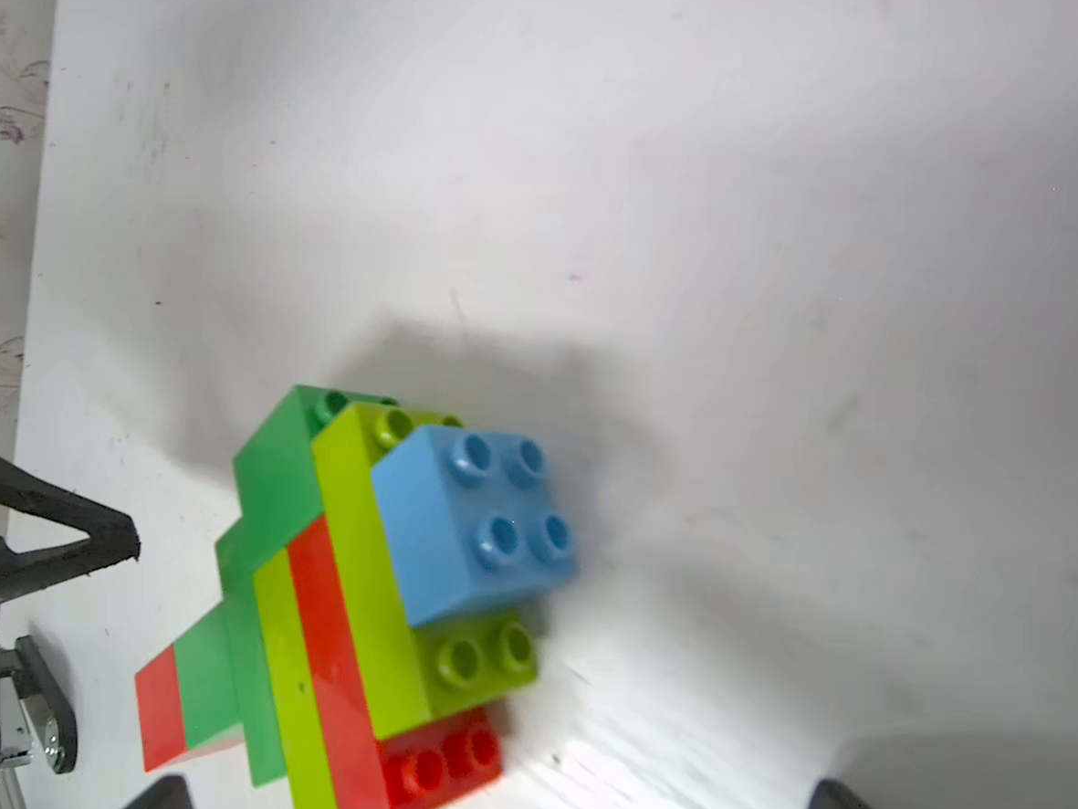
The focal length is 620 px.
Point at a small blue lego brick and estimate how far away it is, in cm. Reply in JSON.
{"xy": [480, 540], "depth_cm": 11.1}
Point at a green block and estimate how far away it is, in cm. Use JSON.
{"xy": [273, 581], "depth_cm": 14.8}
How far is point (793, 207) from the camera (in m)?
0.104
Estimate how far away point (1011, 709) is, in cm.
8.4
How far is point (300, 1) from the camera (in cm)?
22.1
